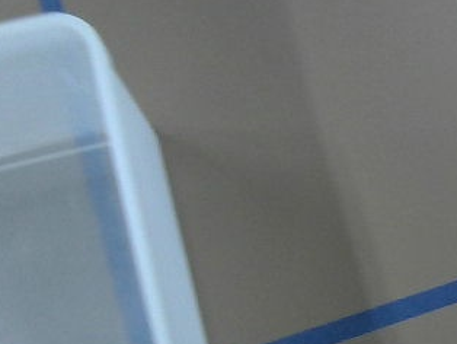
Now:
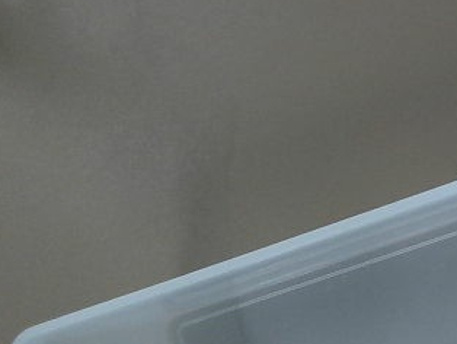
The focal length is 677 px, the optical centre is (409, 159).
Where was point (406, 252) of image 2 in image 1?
out of view
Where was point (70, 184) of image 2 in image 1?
out of view
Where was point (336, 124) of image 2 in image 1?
out of view
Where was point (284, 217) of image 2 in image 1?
out of view
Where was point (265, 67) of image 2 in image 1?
out of view
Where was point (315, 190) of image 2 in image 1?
out of view
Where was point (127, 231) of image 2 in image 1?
out of view
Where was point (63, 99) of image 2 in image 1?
out of view
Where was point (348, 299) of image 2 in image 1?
out of view
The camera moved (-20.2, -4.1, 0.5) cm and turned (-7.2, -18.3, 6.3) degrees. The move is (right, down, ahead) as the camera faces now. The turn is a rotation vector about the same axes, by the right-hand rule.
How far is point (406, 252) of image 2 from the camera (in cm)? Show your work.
Same point in image 1: out of view, so can't triangulate
Depth: about 34.7 cm
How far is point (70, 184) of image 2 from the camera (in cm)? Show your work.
Same point in image 1: out of view, so can't triangulate
Depth: about 38.9 cm
